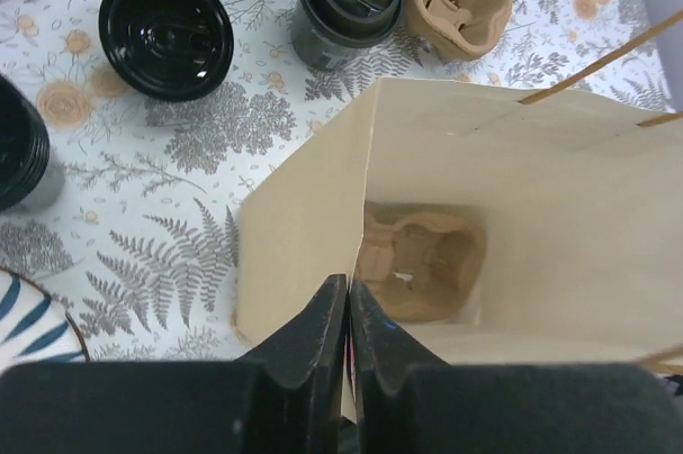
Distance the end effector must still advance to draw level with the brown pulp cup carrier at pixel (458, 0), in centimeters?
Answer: 41.4 centimeters ahead.
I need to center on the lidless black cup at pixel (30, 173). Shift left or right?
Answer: My answer: left.
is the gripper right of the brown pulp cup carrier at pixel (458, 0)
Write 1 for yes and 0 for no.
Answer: 0
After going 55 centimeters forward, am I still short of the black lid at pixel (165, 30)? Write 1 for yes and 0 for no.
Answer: 0
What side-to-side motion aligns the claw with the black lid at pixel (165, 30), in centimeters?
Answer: 13.7 centimeters left, approximately.
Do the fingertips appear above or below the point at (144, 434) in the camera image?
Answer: The fingertips appear above the point at (144, 434) in the camera image.
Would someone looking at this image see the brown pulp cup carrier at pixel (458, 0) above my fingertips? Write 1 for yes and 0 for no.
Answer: 1.
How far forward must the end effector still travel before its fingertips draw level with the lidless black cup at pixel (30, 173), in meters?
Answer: 0.106 meters along the approach axis.
